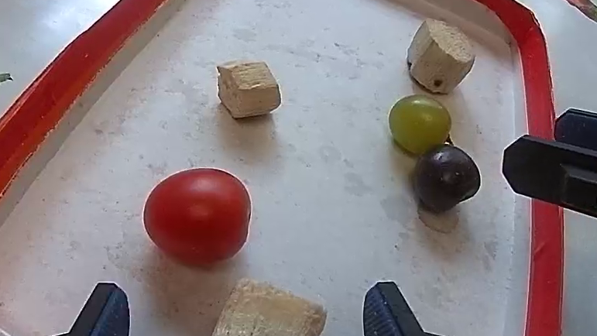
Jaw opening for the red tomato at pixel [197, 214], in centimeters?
3.4 cm
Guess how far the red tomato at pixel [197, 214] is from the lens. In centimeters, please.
14.3 cm
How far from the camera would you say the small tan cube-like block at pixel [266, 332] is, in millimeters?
123 mm
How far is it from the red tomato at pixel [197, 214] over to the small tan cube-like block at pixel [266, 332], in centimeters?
4.1 cm
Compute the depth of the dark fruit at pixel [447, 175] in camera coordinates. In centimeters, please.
17.5 cm
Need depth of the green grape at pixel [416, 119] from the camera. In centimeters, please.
19.1 cm
